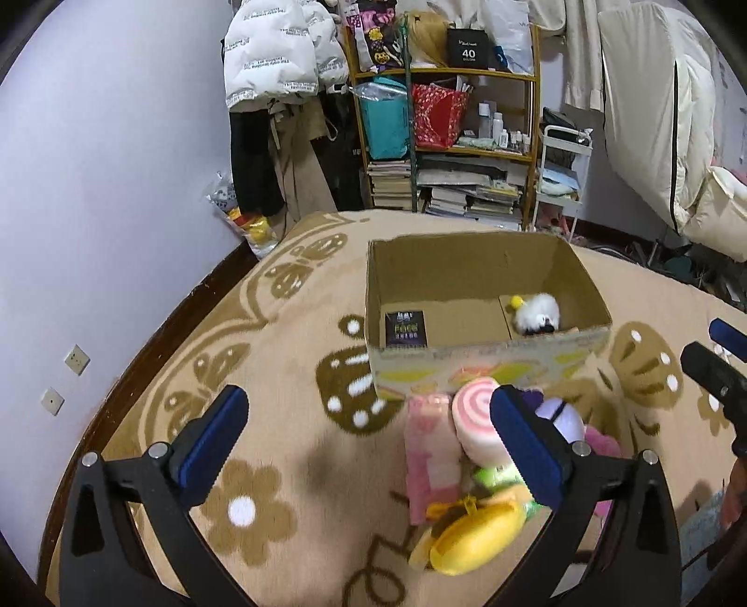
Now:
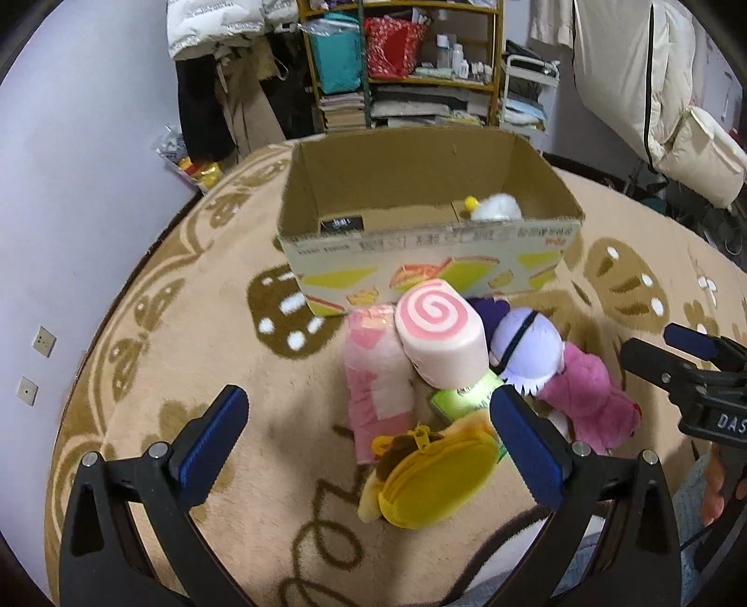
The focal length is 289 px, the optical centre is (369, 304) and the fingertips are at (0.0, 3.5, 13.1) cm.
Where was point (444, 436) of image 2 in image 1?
[487, 505]
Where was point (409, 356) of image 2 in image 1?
[460, 440]
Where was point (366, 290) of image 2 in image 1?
[428, 383]
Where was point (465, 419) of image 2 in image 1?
[502, 491]
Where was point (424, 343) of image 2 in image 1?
[474, 433]
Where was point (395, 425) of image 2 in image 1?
[445, 495]
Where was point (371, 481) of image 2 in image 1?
[425, 538]
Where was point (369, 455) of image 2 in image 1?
[421, 518]
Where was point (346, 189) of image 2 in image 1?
[408, 283]
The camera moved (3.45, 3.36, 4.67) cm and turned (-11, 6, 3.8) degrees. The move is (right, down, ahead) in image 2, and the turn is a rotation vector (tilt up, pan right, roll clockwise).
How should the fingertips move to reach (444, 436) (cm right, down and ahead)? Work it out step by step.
Match in image 1: (487, 505)
Lens distortion: too large to triangulate
Depth ~ 15.2 cm
Right of the camera ~ 4.4 cm
Down from the camera ~ 7.7 cm
Offset = (right, down, depth) - fingertips = (4.4, 7.7, 15.2) - (0.0, 3.5, 13.1) = (4.4, 4.2, 2.1) cm
Would the fingertips close on that exact spot? no
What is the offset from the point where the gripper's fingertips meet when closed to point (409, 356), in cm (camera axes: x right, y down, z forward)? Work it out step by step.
Match in image 1: (460, 440)
Lens distortion: too large to triangulate
Depth ~ 21.0 cm
Right of the camera = (x - centre x) * depth / focal length = (409 - 369) * 21.0 / 289 = 2.9 cm
Down from the camera = (y - centre y) * depth / focal length = (356 - 304) * 21.0 / 289 = 3.8 cm
Offset = (right, down, depth) - fingertips = (2.9, 3.8, 21.0) - (0.0, 3.5, 13.1) = (2.9, 0.3, 7.9) cm
Would the fingertips close on that exact spot? no
